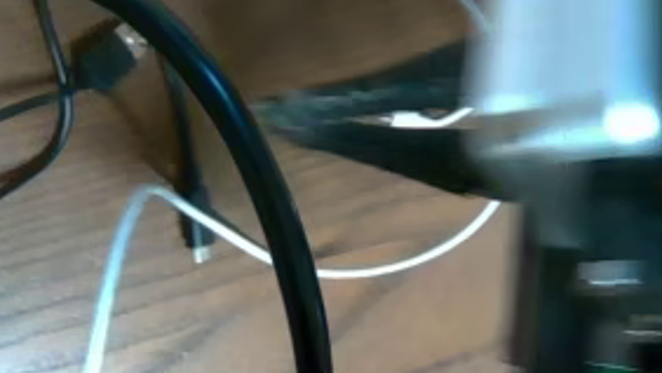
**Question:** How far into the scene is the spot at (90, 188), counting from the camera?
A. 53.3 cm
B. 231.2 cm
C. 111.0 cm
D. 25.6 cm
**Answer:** D

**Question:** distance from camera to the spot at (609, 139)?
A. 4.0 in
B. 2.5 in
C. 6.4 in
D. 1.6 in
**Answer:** A

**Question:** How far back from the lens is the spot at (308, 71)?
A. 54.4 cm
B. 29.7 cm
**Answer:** B

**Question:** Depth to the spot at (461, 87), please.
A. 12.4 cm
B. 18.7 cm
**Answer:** B

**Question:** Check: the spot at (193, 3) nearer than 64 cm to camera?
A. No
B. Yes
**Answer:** B

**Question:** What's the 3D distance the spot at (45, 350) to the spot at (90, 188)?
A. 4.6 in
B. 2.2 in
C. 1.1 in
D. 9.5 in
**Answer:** B

